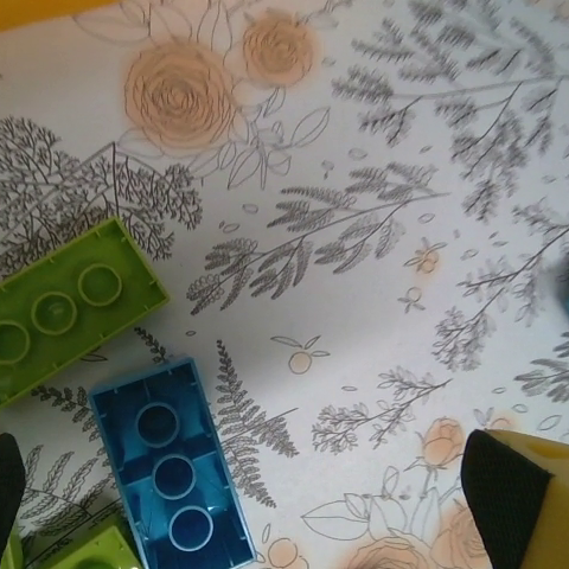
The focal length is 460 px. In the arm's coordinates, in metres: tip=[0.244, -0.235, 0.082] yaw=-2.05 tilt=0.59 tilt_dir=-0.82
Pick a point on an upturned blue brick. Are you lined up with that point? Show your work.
Upturned blue brick: at (170, 468)
Where the gripper would land: (207, 415)
Error right in the image: about -0.011 m
Error up in the image: about -0.015 m
Image right, in the arm's axes = (cos(yaw), sin(yaw)) = (cos(-2.05), sin(-2.05)) = (-0.461, -0.887)
Image up, in the arm's axes = (-sin(yaw), cos(yaw)) = (0.887, -0.461)
Move = error right * image right + error up * image up = -0.011 * (-0.461, -0.887) + (-0.015) * (0.887, -0.461) = (-0.008, 0.017) m
New position = tip + move = (0.244, -0.235) + (-0.008, 0.017) = (0.236, -0.218) m
Length of the move = sqrt((-0.008)^2 + 0.017^2) = 0.019 m
Lined up (within 0.02 m)? 0.019 < 0.02, so yes
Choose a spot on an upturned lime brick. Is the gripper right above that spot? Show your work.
Upturned lime brick: at (45, 314)
Where the gripper would land: (207, 415)
Error right in the image: about -0.048 m
Error up in the image: about 0.031 m
Image right, in the arm's axes = (cos(yaw), sin(yaw)) = (cos(-2.05), sin(-2.05)) = (-0.461, -0.887)
Image up, in the arm's axes = (-sin(yaw), cos(yaw)) = (0.887, -0.461)
Move = error right * image right + error up * image up = -0.048 * (-0.461, -0.887) + 0.031 * (0.887, -0.461) = (0.050, 0.028) m
New position = tip + move = (0.244, -0.235) + (0.050, 0.028) = (0.294, -0.207) m
Length of the move = sqrt(0.050^2 + 0.028^2) = 0.057 m
Lined up (within 0.02 m)? 0.057 >= 0.02, so no
